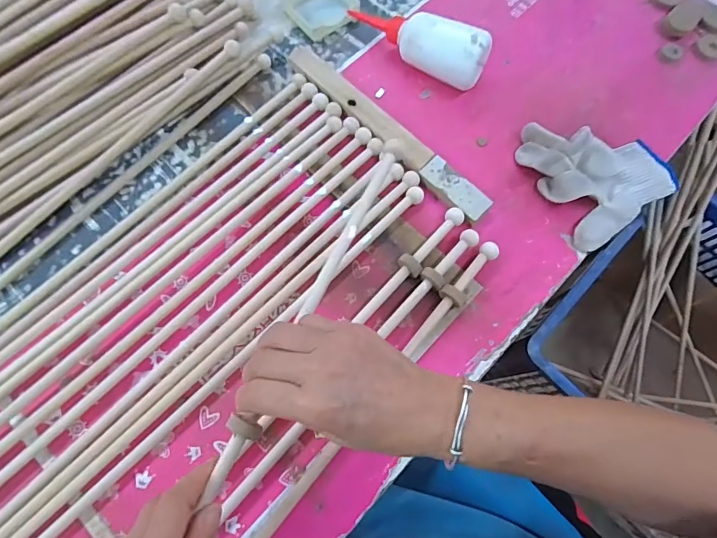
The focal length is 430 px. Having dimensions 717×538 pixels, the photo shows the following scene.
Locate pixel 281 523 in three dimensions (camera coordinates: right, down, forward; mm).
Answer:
(-65, 217, 368)

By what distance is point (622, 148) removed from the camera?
18.97 inches

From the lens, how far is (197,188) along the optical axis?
1.543ft

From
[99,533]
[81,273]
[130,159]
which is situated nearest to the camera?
[99,533]

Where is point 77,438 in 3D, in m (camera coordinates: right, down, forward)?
(-0.251, 0.152, 0.386)

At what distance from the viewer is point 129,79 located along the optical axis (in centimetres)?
47.3

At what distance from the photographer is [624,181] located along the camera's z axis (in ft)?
1.50

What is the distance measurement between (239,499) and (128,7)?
533 mm

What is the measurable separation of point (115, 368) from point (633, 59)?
0.68 meters

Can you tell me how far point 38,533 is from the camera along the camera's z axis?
36.2 centimetres

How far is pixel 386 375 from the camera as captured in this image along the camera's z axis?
0.29 m

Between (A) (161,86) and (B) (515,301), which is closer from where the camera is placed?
(B) (515,301)

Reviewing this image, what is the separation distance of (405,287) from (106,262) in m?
0.31

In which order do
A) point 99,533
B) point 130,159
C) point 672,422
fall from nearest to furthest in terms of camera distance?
point 672,422
point 99,533
point 130,159

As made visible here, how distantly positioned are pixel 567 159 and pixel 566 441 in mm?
298

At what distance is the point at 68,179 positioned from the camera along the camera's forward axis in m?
0.46

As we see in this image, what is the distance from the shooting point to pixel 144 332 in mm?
419

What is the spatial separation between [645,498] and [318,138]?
0.42 metres

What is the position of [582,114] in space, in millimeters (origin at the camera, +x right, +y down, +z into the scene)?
(263, -182, 507)

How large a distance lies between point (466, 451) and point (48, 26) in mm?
590

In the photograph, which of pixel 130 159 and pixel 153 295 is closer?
pixel 153 295

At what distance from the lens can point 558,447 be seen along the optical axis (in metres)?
0.28

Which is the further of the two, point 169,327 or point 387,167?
point 169,327
